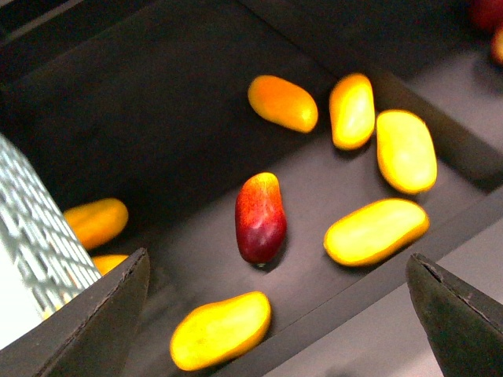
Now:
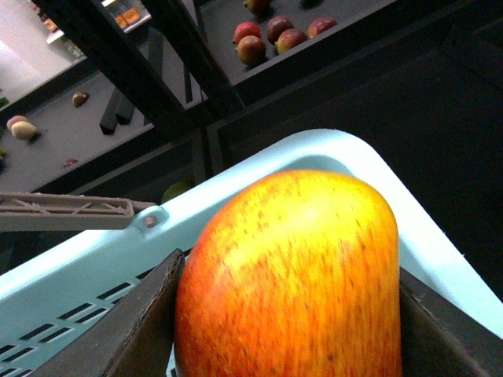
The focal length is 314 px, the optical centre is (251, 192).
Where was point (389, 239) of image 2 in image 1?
moved
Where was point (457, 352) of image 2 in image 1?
on the gripper
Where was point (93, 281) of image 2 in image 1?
out of view
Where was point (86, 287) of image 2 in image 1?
out of view
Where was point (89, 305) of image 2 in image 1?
out of view
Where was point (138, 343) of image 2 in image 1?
on the gripper
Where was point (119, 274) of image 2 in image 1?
out of view
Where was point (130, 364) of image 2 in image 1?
on the gripper
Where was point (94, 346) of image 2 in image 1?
on the gripper
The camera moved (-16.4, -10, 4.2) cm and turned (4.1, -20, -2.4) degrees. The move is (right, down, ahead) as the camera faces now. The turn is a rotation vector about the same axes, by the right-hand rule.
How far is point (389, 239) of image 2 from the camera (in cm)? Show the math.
In image 1: it moved, so can't triangulate
Depth by eye: about 7.4 cm
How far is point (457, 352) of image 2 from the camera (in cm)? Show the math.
In image 1: it moves with the camera, so can't triangulate
Depth by eye: about 6.2 cm
